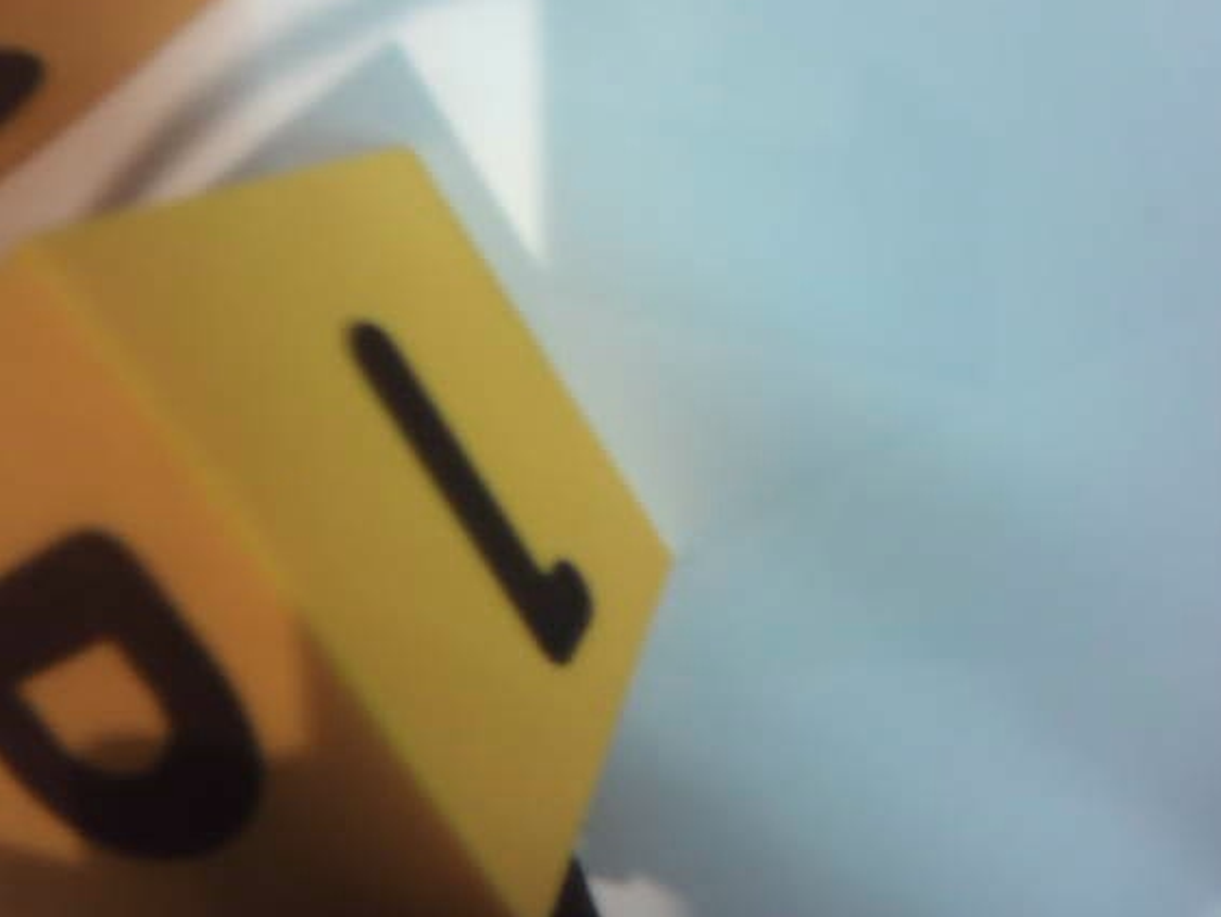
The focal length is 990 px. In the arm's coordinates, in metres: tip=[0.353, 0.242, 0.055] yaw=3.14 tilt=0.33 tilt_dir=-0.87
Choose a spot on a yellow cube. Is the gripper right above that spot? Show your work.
Yellow cube: at (281, 572)
Going straight down, the gripper lands at: (571, 653)
Offset right in the image ~ -0.004 m
Offset up in the image ~ 0.036 m
Image right, in the arm's axes = (cos(yaw), sin(yaw)) = (cos(3.14), sin(3.14)) = (-1.000, 0.002)
Image up, in the arm's axes = (-sin(yaw), cos(yaw)) = (-0.002, -1.000)
Move = offset right * image right + offset up * image up = -0.004 * (-1.000, 0.002) + 0.036 * (-0.002, -1.000) = (0.004, -0.036) m
Target = tip + move = (0.353, 0.242) + (0.004, -0.036) = (0.357, 0.206) m
Length of the move = sqrt(0.004**2 + (-0.036)**2) = 0.036 m
Lined up (within 0.02 m)? 0.036 >= 0.02, so no
